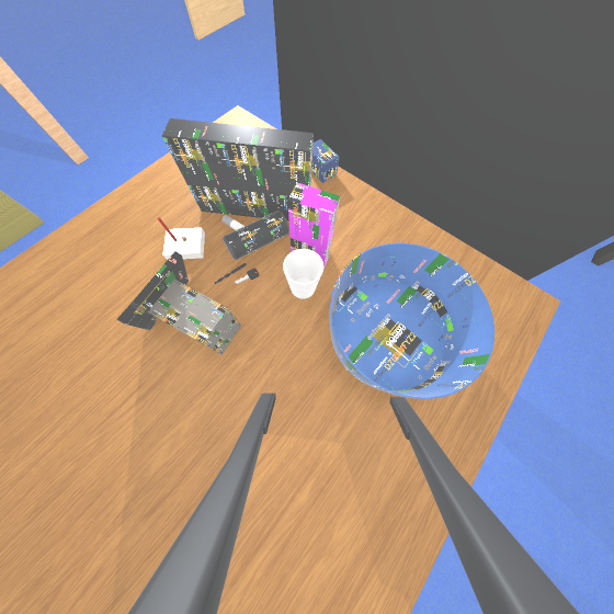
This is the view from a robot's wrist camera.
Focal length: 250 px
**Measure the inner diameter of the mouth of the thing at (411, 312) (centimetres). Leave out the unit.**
24.6

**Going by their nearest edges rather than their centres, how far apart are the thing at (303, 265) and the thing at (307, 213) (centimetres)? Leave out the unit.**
1.3

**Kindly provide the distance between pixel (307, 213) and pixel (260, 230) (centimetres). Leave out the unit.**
15.5

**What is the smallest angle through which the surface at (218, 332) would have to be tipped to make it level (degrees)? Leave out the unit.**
89

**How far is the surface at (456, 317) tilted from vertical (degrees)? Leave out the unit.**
8

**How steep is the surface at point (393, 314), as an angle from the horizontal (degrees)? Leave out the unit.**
0

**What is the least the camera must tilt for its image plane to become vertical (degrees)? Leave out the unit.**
69

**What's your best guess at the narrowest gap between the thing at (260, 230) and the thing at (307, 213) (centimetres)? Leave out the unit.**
3.1

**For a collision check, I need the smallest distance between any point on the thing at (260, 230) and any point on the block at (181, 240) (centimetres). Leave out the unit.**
5.0

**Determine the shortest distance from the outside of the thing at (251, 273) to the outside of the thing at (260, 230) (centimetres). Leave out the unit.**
3.1

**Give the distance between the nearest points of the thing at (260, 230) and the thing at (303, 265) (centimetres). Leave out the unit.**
9.0

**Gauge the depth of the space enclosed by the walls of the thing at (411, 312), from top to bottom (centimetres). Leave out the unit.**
10.9

